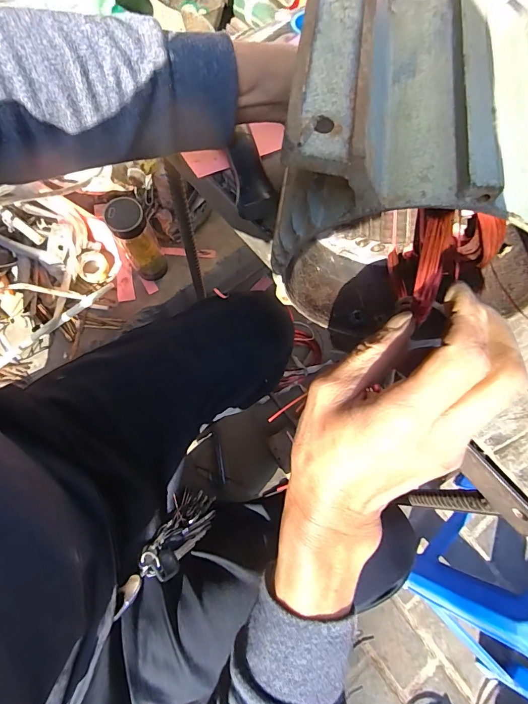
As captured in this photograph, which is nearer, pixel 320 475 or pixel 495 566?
pixel 320 475

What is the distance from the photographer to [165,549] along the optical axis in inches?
17.29

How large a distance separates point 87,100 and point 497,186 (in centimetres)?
24.8

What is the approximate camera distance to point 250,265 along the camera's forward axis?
87.1 cm

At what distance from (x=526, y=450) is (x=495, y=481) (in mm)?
32

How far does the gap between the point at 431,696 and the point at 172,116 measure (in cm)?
131.8

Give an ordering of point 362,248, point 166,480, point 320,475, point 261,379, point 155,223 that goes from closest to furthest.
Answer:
point 320,475, point 362,248, point 166,480, point 261,379, point 155,223

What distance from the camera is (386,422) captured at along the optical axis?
0.172 metres

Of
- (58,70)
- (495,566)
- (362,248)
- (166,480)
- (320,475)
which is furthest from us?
(495,566)

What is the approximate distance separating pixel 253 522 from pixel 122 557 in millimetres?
151

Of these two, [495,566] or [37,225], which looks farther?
[495,566]

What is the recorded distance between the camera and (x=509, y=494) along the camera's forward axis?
0.277 metres

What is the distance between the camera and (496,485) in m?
0.281

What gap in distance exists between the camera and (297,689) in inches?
8.03

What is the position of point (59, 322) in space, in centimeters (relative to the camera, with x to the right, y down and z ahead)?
(-39.9, -5.7, 73.8)

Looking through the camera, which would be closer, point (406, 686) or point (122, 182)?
point (122, 182)

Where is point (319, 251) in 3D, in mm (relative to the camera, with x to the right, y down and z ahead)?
(44, -81, 303)

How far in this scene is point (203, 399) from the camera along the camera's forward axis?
49.5 centimetres

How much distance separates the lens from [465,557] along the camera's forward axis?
1031mm

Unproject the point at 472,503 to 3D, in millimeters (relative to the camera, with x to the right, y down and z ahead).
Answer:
(191, 138, 345)

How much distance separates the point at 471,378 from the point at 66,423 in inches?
16.82

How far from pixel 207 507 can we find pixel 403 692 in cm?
84.8

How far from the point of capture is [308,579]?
21.1 cm
